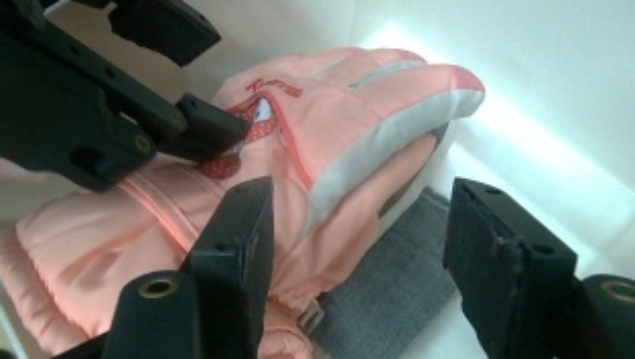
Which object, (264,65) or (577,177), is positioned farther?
(577,177)

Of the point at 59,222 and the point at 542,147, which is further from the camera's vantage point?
the point at 542,147

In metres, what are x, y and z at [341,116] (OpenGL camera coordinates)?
(0.009, 0.024, -0.169)

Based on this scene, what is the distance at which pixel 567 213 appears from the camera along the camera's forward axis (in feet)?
0.83

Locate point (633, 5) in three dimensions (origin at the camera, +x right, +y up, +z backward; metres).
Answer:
(0.137, 0.075, -0.192)

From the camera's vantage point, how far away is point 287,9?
0.25 m

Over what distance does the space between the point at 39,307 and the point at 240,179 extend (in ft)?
0.23

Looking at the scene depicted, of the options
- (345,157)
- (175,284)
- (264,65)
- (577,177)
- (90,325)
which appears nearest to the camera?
(175,284)

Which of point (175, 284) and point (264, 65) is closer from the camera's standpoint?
point (175, 284)

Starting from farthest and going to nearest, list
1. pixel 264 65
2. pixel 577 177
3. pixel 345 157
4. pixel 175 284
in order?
pixel 577 177 → pixel 264 65 → pixel 345 157 → pixel 175 284

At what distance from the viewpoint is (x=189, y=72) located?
0.782ft

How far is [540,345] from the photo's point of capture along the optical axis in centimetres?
7.6

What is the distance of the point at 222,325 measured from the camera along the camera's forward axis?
7.4cm

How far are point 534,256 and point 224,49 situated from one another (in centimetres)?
21.1

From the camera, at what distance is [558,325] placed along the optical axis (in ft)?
0.24

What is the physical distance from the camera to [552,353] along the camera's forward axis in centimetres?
7.6

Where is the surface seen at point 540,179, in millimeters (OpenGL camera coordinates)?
(133, 0, -263)

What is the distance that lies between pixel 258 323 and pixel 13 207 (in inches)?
6.81

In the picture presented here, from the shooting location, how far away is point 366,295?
24.2cm

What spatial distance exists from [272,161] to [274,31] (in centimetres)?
12.8

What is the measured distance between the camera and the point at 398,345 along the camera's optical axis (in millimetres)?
229

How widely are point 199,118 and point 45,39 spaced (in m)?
0.06

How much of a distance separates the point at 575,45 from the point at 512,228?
191 millimetres
